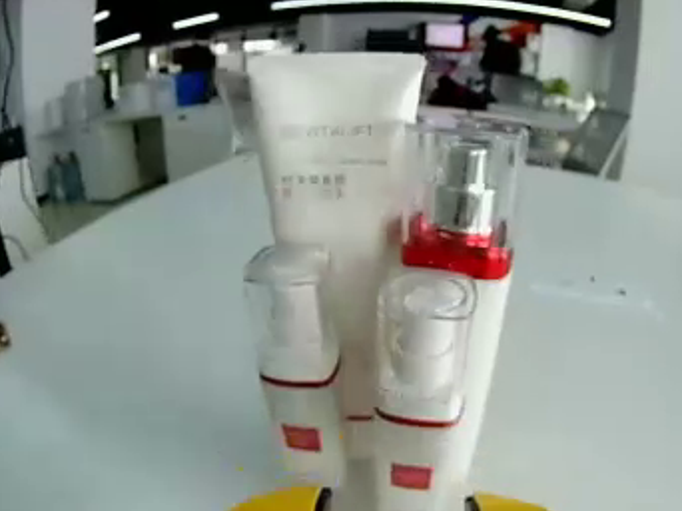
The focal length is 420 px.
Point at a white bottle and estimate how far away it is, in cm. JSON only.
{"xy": [298, 348], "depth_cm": 13.6}
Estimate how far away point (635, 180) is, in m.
2.224
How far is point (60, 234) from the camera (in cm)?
220.0
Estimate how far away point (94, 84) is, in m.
2.464
